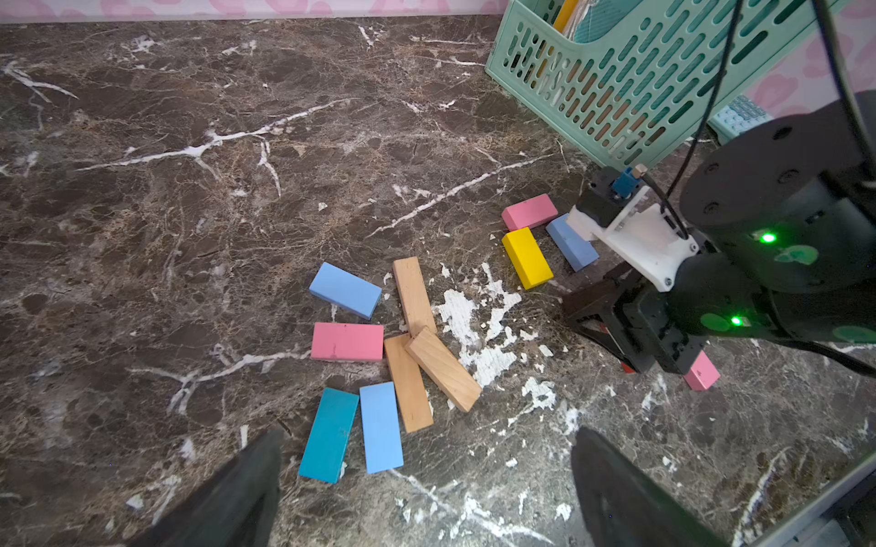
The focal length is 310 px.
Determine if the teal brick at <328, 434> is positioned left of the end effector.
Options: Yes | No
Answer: Yes
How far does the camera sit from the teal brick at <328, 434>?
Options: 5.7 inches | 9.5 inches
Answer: 9.5 inches
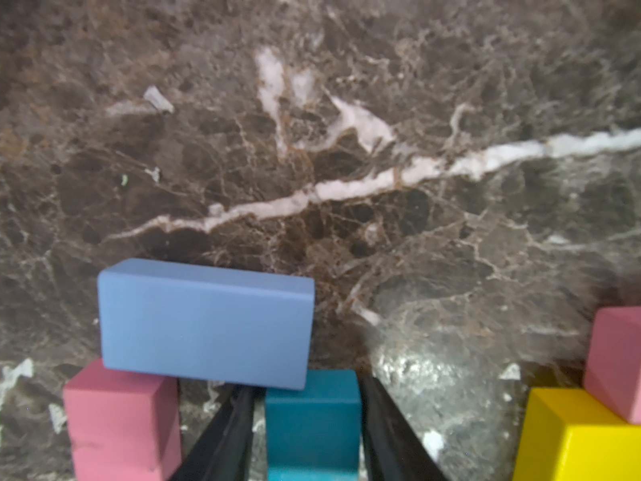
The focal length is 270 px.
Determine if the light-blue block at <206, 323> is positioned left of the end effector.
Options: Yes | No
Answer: Yes
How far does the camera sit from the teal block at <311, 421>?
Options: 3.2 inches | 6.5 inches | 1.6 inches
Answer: 3.2 inches
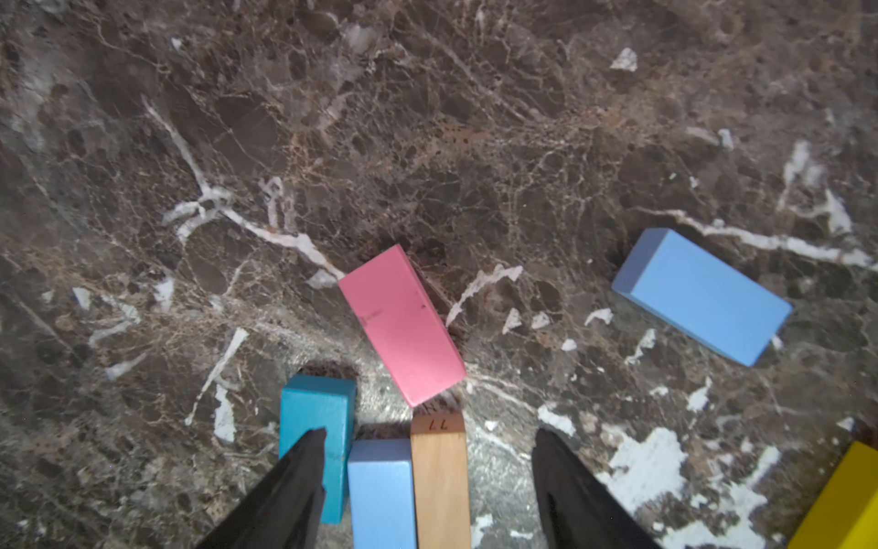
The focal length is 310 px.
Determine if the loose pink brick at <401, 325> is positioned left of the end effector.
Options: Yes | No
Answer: Yes
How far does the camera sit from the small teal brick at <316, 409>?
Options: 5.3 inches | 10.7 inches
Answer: 5.3 inches
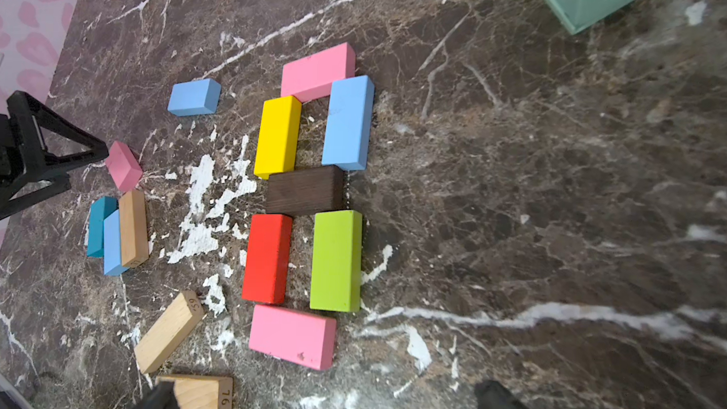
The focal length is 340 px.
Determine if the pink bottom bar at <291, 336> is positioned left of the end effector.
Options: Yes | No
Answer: Yes
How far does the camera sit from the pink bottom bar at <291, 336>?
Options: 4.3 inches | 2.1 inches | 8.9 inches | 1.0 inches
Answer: 8.9 inches
